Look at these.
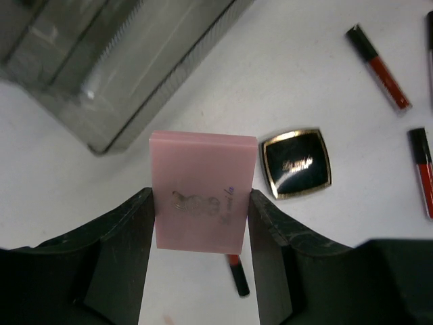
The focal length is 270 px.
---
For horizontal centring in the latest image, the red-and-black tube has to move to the left.
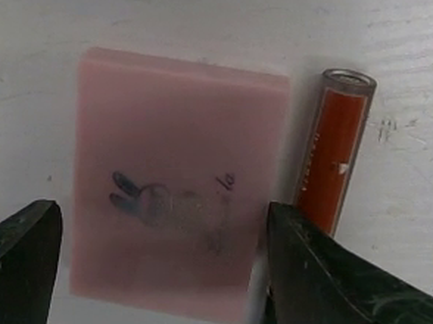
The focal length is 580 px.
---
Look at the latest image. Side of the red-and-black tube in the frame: right.
